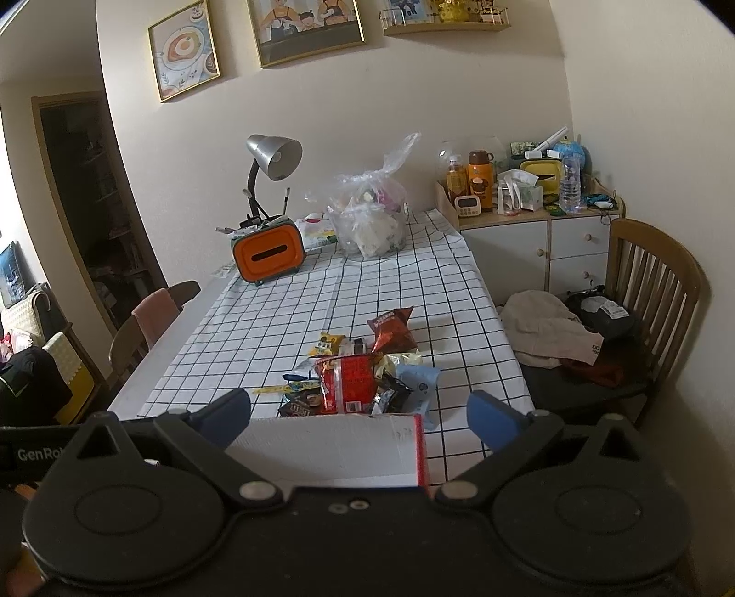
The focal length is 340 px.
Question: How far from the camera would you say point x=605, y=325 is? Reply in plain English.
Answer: The distance from the camera to point x=605, y=325 is 82cm.

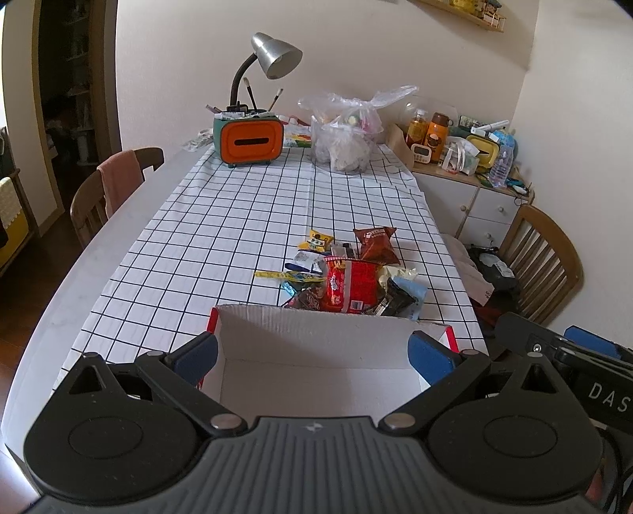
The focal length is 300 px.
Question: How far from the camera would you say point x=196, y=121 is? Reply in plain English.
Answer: The distance from the camera to point x=196, y=121 is 111cm.

